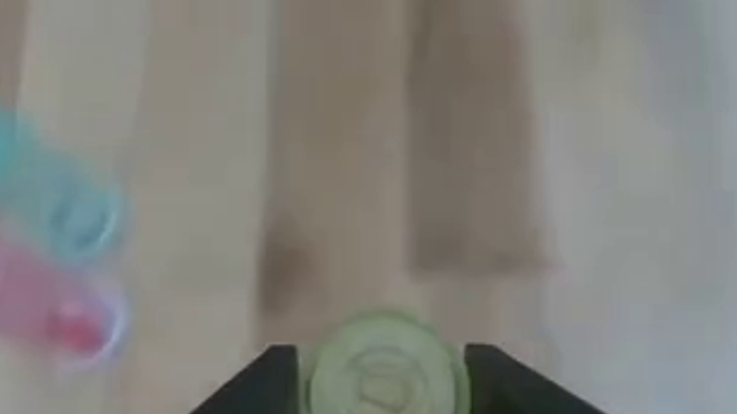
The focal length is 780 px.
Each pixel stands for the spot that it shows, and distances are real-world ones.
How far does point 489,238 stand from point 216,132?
90mm

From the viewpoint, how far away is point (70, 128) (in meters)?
0.251

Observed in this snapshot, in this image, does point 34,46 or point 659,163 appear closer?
point 659,163

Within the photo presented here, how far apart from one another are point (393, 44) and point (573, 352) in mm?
107

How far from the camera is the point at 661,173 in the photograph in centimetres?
21.9

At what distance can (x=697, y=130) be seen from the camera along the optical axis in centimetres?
22.2

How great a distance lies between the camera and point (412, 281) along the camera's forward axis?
0.218 metres

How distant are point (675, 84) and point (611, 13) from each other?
29mm

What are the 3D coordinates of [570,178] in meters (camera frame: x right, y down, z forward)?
(0.056, -0.008, 0.222)

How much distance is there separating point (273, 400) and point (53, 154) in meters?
0.192

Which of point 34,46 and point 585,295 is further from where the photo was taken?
point 34,46

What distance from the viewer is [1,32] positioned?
26.8 centimetres

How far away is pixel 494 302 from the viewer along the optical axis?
0.213m

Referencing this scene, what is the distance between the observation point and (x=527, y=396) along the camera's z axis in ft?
0.291

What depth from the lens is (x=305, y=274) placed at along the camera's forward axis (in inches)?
8.79

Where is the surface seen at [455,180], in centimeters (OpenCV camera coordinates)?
(2.4, -0.7, 22.6)

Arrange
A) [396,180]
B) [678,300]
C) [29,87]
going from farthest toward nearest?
[29,87] > [396,180] > [678,300]
